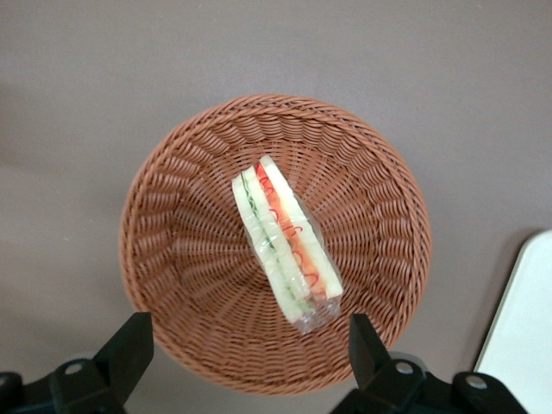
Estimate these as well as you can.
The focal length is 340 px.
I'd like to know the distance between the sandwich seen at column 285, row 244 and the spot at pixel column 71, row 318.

Approximately 28.9 cm

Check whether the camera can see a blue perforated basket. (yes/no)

No

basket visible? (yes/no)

Yes

